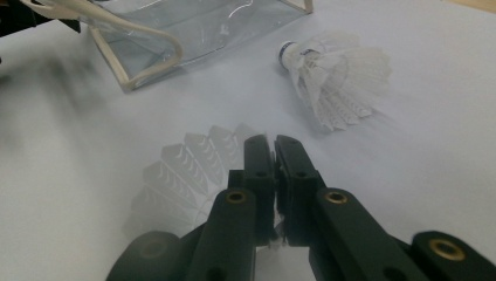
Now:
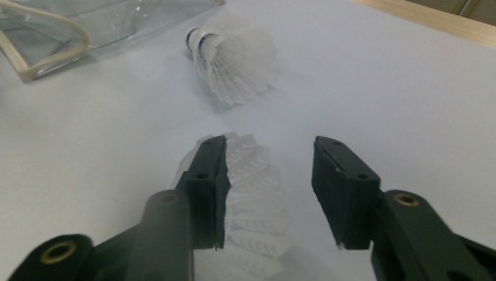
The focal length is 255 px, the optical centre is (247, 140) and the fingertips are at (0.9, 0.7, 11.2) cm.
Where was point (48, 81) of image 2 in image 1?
[145, 92]
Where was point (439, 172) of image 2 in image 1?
out of view
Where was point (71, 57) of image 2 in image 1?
[165, 70]
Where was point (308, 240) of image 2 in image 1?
out of view
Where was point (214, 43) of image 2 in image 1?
[315, 61]
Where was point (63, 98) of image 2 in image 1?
[158, 111]
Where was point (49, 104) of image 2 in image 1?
[146, 116]
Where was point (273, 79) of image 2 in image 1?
[378, 101]
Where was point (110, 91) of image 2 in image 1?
[201, 106]
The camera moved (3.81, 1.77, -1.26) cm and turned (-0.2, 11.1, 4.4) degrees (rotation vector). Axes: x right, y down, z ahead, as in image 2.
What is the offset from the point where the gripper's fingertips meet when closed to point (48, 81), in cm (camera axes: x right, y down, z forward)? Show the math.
In image 1: (145, 92)
Lens distortion: small
Without the rotation = (145, 92) rotated by (0.2, -11.1, -4.4) degrees = (78, 97)
Parallax in x = 78 - 48 = 30 px
Pixels from centre = 78 - 247 = -169 px
Depth = (focal length * move right - pixels from centre * move ahead) / parallax = (255 * 3.81 - (-169) * (-1.26)) / 30 = (971.55 - 212.94) / 30 = 758.61 / 30 = 25.3 cm
Right of the camera ≈ -20.0 cm
Down from the camera ≈ -5.9 cm
Offset = (right, down, depth) - fingertips = (-20.0, -5.9, 25.3) - (0.9, 0.7, 11.2) = (-20.9, -6.6, 14.1) cm
Is that point where the fingertips would close? no
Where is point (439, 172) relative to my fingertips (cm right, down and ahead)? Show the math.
In image 1: out of view, so can't triangulate
Depth ≈ 17.4 cm
Right of the camera ≈ 13.2 cm
Down from the camera ≈ 2.3 cm
Offset = (right, down, depth) - fingertips = (13.2, 2.3, 17.4) - (0.9, 0.7, 11.2) = (12.3, 1.6, 6.2) cm
Is that point where the fingertips would close? no
